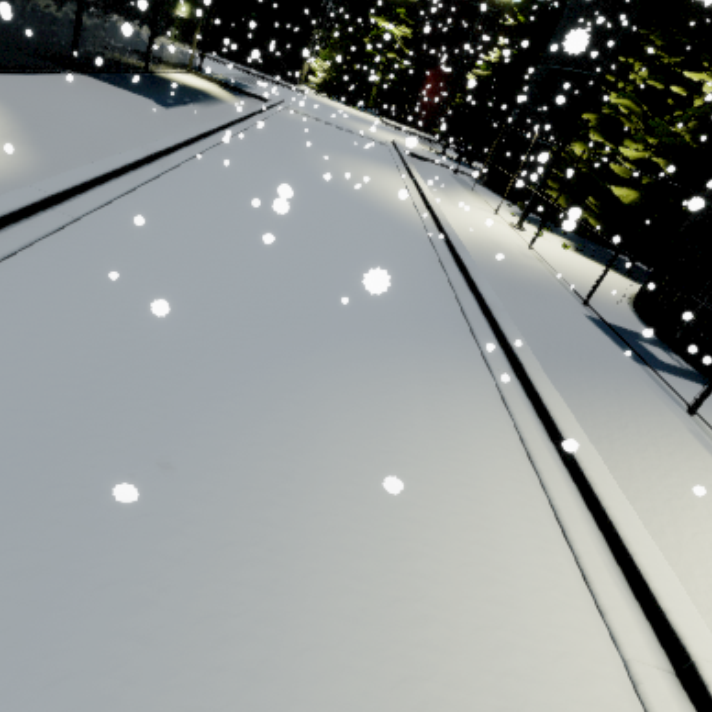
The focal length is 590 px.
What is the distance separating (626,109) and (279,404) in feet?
75.5

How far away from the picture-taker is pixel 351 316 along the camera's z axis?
29.7ft

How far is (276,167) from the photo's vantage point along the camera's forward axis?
17.7 m

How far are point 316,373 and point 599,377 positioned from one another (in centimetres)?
631

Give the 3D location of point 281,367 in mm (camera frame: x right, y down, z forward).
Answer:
(-890, 146, 6704)

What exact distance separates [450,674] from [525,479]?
10.2 feet

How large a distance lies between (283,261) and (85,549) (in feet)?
23.9

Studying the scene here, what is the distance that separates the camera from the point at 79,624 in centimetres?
304

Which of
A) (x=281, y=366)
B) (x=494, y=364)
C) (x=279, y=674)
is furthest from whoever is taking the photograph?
(x=494, y=364)

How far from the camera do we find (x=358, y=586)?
4.22 metres

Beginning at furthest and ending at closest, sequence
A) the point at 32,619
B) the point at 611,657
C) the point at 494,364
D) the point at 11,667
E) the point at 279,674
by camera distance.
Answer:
the point at 494,364
the point at 611,657
the point at 279,674
the point at 32,619
the point at 11,667

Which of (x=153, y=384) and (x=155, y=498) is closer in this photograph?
(x=155, y=498)

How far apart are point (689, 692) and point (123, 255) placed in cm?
750

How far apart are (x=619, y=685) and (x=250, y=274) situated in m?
6.81

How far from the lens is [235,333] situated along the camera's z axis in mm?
7024

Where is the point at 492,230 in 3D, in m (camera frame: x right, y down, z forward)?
(4.47, -4.24, 21.38)

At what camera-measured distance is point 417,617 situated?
4.20 m

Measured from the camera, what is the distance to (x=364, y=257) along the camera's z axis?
12332mm

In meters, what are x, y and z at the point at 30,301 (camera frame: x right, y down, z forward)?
(-3.45, -0.58, 5.78)

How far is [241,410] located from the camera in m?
5.60

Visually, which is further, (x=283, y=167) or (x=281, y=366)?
(x=283, y=167)

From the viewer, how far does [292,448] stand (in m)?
5.39

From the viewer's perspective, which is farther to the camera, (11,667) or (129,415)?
(129,415)
